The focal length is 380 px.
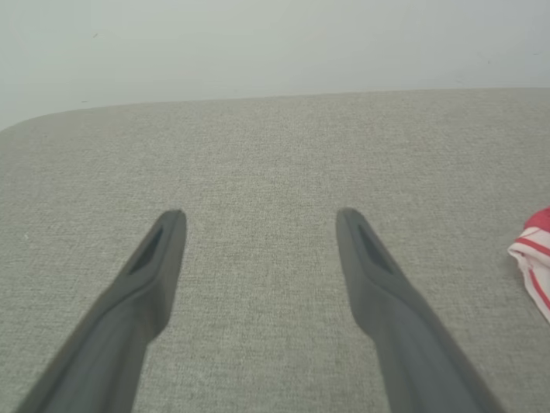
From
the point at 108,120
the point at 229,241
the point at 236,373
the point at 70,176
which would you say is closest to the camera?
the point at 236,373

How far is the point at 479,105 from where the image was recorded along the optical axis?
0.375 m

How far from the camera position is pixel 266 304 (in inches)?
8.17

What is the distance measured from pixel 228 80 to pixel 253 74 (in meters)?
0.043

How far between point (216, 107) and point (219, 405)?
338 mm

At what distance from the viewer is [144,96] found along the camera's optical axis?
0.665 meters

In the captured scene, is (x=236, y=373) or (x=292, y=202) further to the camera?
(x=292, y=202)

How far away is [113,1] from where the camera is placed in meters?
0.566

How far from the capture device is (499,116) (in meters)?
0.348

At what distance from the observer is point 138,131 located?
0.391 m

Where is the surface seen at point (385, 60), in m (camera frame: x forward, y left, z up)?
(0.592, -0.177, 0.233)

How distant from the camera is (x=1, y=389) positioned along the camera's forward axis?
185mm

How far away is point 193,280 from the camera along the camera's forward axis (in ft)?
0.733

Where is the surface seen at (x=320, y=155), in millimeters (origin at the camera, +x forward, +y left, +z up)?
(314, -38, 43)

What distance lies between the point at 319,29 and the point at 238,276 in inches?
18.78

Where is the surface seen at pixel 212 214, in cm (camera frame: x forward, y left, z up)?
(26.7, 4.4, -0.5)

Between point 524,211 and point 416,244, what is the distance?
7.9cm

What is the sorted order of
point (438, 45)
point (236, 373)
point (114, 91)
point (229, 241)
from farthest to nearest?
point (114, 91) > point (438, 45) > point (229, 241) > point (236, 373)

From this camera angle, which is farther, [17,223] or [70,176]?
[70,176]

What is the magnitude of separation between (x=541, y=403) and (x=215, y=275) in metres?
0.168

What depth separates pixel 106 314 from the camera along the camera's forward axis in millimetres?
73

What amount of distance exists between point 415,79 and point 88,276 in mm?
566

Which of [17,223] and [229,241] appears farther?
[17,223]
